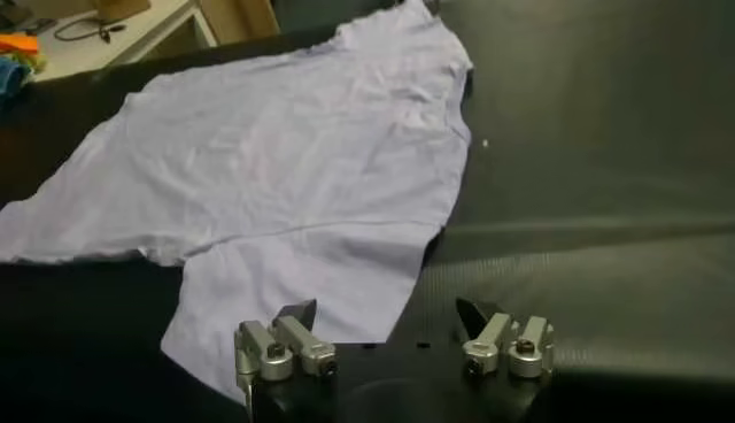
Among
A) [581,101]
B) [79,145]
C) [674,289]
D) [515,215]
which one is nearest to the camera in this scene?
[674,289]

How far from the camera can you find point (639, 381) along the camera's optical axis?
0.212m

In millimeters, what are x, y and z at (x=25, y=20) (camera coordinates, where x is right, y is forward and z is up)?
(-1042, 1139, 599)

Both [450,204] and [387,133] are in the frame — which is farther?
[387,133]

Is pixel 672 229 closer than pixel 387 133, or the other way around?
pixel 672 229

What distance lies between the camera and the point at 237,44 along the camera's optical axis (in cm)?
67.1

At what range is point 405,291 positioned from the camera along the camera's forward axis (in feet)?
0.901

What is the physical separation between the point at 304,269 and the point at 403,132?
7.34 inches

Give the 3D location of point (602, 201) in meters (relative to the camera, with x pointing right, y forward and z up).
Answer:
(0.187, 0.303, 0.013)

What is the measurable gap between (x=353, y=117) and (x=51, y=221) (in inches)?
13.68

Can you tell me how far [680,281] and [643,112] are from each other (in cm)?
20.1

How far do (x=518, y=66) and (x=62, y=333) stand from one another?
541 millimetres

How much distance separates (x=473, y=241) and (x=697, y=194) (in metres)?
0.178

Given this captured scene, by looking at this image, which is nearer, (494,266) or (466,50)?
(494,266)

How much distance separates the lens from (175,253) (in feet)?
1.099

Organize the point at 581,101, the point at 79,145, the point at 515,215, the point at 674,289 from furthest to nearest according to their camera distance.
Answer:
the point at 79,145 > the point at 581,101 > the point at 515,215 > the point at 674,289

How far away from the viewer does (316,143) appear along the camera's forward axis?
41.3 centimetres

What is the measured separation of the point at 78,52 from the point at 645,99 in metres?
1.156

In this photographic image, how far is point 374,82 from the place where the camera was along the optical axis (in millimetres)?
484

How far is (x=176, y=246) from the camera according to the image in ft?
1.115

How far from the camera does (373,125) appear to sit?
41.6 cm

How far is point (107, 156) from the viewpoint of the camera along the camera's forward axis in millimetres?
474

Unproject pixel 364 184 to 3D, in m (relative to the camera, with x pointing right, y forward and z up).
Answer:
(-0.005, 0.356, 0.032)
